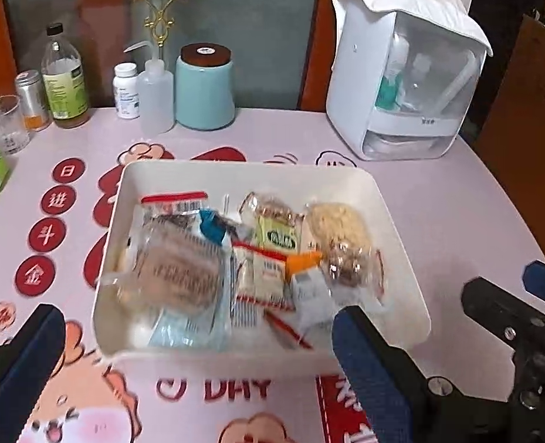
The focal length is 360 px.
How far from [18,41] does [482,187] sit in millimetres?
959

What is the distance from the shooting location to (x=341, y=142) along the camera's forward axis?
2.147 ft

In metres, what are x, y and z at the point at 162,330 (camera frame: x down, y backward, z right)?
(0.106, -0.328, -0.103)

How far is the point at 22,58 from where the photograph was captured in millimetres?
525

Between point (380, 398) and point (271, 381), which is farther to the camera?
point (271, 381)

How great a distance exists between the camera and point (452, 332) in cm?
41.4

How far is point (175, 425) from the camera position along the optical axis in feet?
0.95

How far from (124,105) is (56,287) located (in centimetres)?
36.4

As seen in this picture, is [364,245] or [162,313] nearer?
[162,313]

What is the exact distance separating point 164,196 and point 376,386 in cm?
39.5

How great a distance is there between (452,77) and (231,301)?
1.715 ft

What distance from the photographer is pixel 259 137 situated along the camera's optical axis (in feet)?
2.04

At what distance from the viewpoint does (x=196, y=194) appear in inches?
17.50

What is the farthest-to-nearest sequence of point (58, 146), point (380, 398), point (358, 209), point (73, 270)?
point (58, 146) → point (358, 209) → point (73, 270) → point (380, 398)

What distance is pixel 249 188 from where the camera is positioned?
0.45 m

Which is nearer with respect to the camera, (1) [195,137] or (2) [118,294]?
(2) [118,294]

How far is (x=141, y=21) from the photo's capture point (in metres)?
0.55

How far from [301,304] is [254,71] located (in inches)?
19.89

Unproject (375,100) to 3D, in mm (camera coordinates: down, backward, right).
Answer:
(-183, -525, 167)

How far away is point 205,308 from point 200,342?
0.04 meters

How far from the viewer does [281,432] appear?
305 millimetres

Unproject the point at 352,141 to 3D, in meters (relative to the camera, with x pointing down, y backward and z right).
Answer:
(-0.135, -0.603, 0.141)

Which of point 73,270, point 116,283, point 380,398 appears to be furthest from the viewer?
point 73,270
